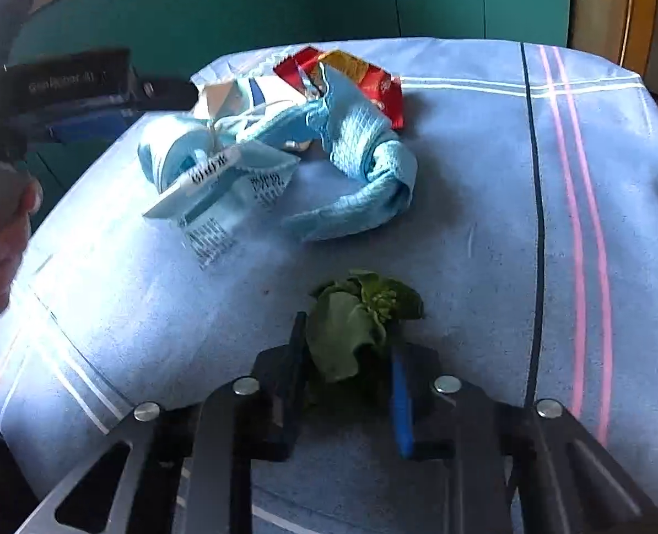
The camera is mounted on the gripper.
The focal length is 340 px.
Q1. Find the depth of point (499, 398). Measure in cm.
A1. Around 10.9 cm

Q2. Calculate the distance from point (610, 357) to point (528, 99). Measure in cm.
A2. Around 20.4 cm

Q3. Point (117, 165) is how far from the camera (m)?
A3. Around 0.288 m

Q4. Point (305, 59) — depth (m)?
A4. Around 0.209 m

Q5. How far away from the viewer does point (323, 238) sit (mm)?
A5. Around 159 mm

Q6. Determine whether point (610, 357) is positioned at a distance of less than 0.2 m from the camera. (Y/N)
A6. Y

